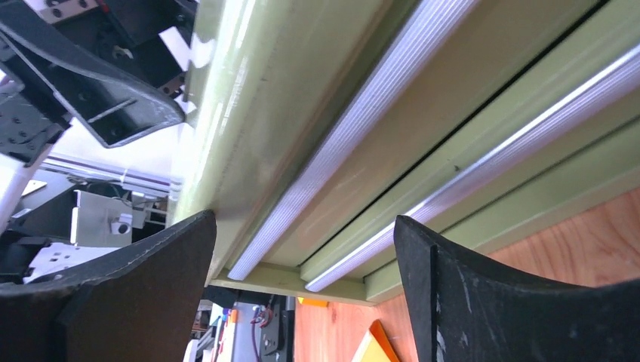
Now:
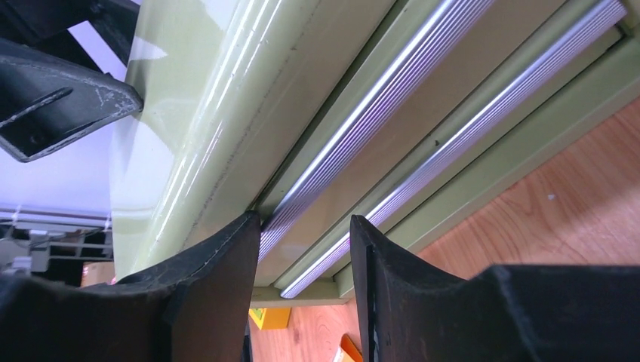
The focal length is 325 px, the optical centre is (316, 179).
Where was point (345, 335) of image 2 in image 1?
[376, 321]
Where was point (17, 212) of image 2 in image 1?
[124, 175]
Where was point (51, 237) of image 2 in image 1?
[147, 199]
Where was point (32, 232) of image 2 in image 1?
[133, 193]
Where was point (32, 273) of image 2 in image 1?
[132, 229]
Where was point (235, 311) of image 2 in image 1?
on the gripper
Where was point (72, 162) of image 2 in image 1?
[165, 136]
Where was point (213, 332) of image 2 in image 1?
on the gripper
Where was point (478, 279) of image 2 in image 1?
on the gripper
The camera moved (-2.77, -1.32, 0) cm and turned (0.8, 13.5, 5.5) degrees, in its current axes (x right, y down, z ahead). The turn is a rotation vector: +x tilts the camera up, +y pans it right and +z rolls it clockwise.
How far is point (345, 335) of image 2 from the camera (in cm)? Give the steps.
Match in image 1: (376, 321)
Lens distortion: small
Without the rotation = (376, 321) rotated by (-0.8, -13.5, -5.5) degrees = (312, 321)
Shift in x = 312 - 345 = -33 px
Pixels from centre = 312 - 316 = -4 px
Depth = (focal length · move right - pixels from centre · move ahead) / shift = (325 · (-2.77) - (-4) · 0) / (-33) = (-900.25 - 0) / (-33) = -900.25 / (-33) = 27.3 cm
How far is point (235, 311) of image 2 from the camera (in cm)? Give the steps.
Match in image 1: it moves with the camera, so can't triangulate
Depth by eye ≈ 10.4 cm
